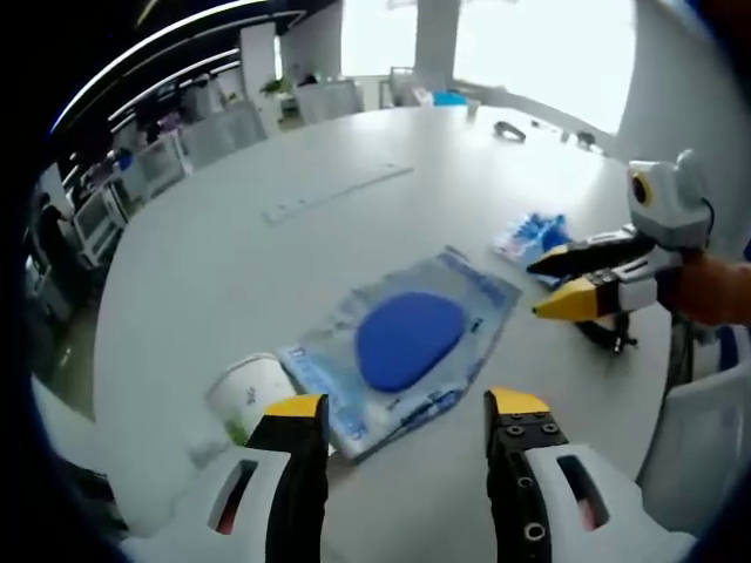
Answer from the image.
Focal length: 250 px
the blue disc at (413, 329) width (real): 7 centimetres.
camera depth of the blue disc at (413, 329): 22 centimetres.
